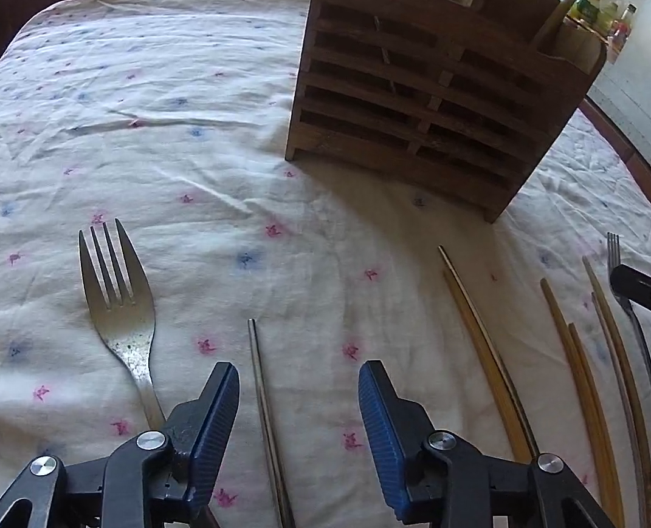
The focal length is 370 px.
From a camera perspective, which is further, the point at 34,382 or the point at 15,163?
the point at 15,163

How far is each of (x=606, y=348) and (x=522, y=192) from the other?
0.133 metres

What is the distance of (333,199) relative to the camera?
19.9cm

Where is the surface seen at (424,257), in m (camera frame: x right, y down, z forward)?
(0.052, -0.003, 0.191)

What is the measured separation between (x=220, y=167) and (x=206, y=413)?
14.7 centimetres

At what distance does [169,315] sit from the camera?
14.0cm

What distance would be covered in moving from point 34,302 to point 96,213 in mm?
55

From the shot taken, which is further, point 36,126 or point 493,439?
point 36,126

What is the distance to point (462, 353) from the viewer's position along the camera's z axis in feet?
0.535

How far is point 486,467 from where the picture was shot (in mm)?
65

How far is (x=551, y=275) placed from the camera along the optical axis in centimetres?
21.4

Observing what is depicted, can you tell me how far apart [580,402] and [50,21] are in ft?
2.030

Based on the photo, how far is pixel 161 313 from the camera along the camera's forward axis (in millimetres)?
139

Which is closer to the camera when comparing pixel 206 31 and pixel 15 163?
pixel 15 163

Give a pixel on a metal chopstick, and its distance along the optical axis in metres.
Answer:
[273,448], 0.120 metres

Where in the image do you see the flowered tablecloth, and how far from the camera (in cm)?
(168, 133), 20.4 cm

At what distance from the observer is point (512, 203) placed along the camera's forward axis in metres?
0.248

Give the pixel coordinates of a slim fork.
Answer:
(639, 338)

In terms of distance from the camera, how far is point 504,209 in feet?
0.715

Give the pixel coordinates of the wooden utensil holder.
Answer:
[428, 78]

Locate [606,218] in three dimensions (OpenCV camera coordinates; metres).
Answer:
(0.272, -0.045, 0.285)
